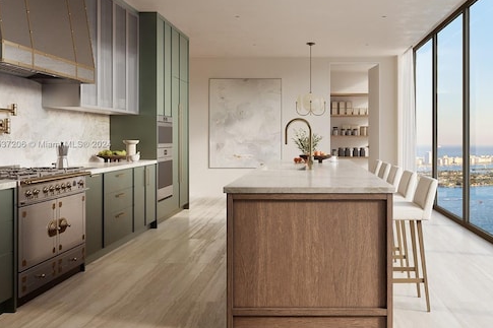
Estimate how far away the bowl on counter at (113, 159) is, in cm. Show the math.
Endpoints: (98, 158), (126, 158)
True span ≈ 31.5 cm
Span in the image = 126 - 98 = 28 px
Focal length ≈ 490 px
Distance from the camera = focal length · true span / span in the image = 490 · 31.5 / 28 = 551.2 cm
